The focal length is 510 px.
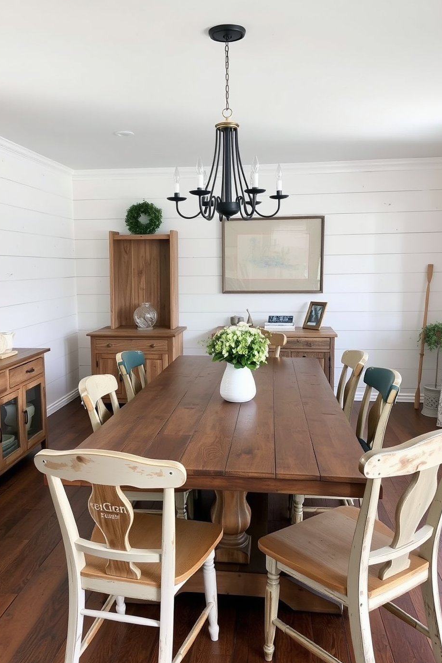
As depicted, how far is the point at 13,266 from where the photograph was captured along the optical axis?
4.24m

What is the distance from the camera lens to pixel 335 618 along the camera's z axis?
6.86ft

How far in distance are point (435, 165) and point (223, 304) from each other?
249 cm

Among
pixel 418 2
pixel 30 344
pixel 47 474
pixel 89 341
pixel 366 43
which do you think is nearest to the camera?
pixel 47 474

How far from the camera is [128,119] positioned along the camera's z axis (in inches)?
141

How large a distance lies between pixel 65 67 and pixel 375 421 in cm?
238

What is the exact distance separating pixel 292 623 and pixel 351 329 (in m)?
3.64

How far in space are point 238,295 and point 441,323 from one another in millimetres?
2027

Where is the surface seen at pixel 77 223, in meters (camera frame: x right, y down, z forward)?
(-1.55, -1.16, 5.47)

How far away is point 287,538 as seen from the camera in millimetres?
1836

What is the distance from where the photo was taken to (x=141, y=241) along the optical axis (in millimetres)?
5441

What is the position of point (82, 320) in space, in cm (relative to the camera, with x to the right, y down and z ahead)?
(-153, -13, 561)

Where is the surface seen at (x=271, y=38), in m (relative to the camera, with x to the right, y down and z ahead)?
(0.23, -1.34, 2.34)

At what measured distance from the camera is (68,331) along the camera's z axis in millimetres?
5376

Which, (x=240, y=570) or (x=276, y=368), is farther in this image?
(x=276, y=368)

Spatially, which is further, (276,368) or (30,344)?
(30,344)

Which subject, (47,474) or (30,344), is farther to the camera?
(30,344)

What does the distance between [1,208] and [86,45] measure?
2046mm

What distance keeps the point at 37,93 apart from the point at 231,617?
298 cm

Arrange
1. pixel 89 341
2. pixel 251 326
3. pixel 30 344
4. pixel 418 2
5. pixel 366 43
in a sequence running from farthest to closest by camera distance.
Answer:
pixel 89 341 → pixel 30 344 → pixel 251 326 → pixel 366 43 → pixel 418 2

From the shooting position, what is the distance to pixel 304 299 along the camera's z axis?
5325 mm

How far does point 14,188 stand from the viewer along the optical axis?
4249 millimetres

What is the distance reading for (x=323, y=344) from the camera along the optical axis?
4.76 metres
